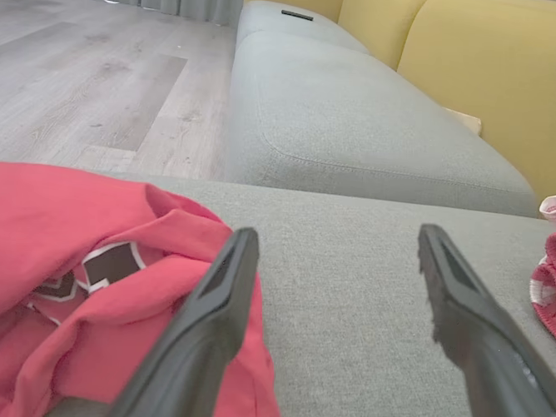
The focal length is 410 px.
Q1. Is the surface at x=3, y=248 nearer the camera than the surface at x=305, y=59, or is it the reverse?
A1. The surface at x=3, y=248

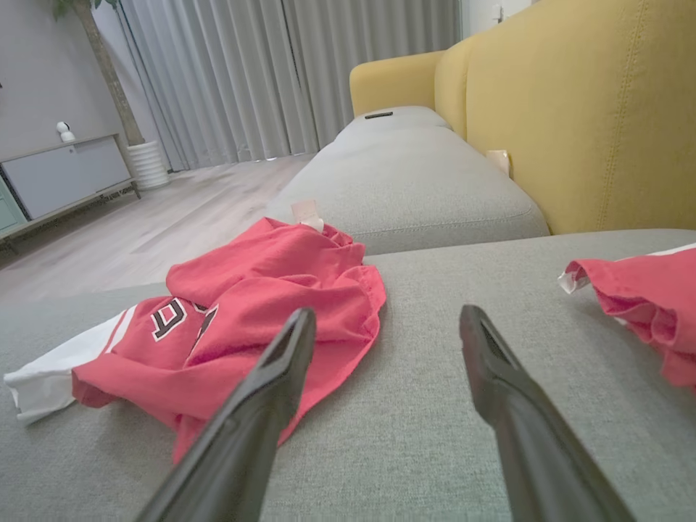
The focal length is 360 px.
Q2. Is the surface at x=436, y=46 nearer the camera than the surface at x=261, y=426, or is it the reverse?
A2. The surface at x=261, y=426

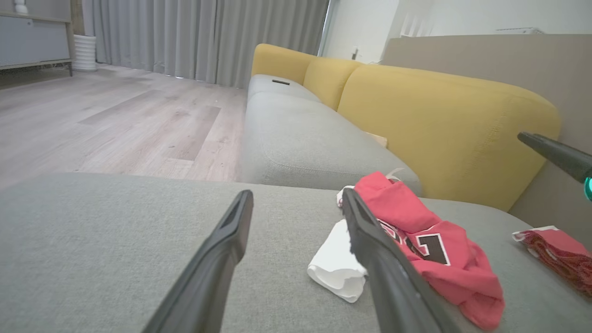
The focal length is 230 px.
Q3. Is the surface at x=482, y=239 nearer the camera than the surface at x=513, y=79, or is it the reverse?
A3. The surface at x=482, y=239

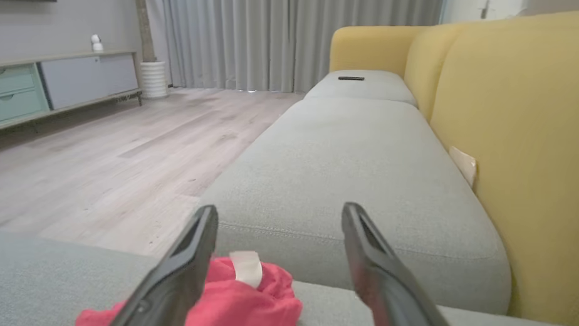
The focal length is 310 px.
Q4. Is the surface at x=531, y=53 nearer the camera than the surface at x=445, y=55, or is it the reverse?
A4. The surface at x=531, y=53

